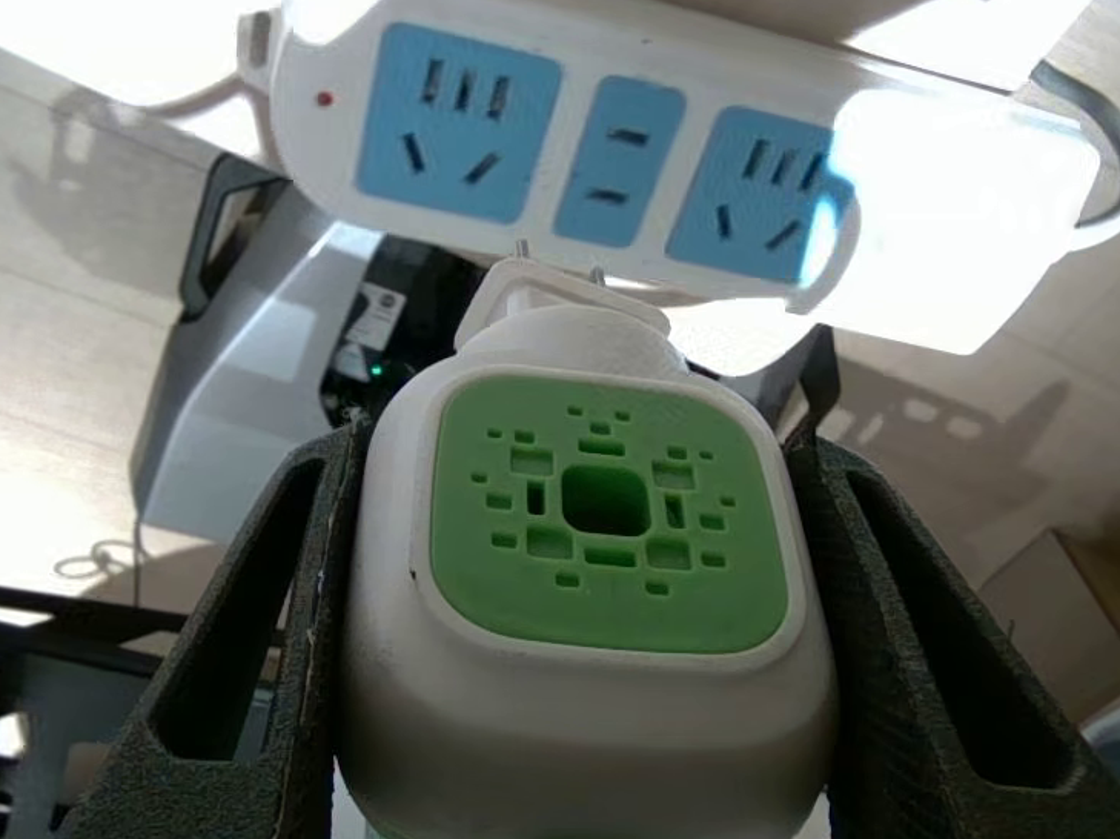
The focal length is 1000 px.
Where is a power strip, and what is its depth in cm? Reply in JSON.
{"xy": [513, 105], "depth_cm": 20.4}
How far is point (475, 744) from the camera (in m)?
0.097
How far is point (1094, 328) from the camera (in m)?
1.083
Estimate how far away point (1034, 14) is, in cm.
22.6
